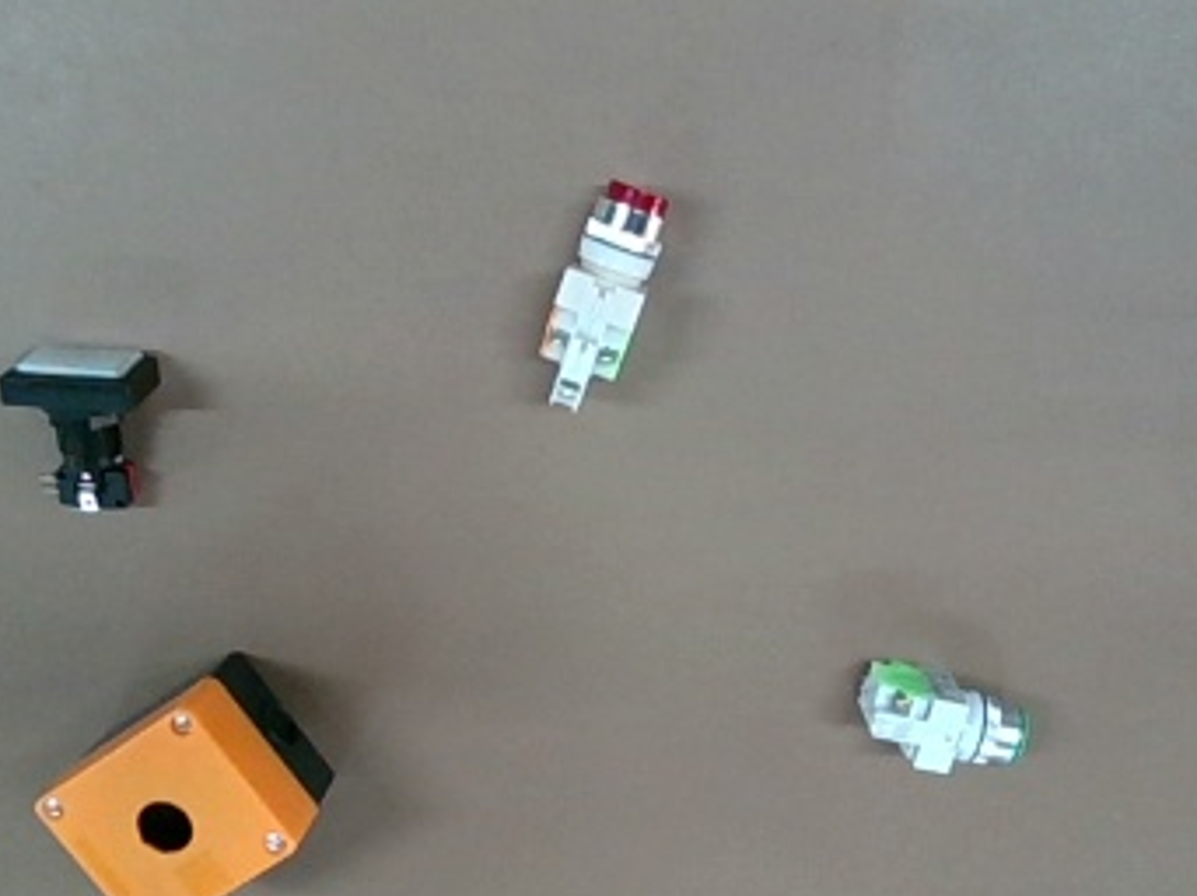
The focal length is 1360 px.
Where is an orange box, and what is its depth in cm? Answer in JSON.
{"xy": [204, 796], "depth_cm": 51.4}
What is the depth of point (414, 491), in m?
0.54
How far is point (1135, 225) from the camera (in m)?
0.51
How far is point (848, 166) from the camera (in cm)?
50.3
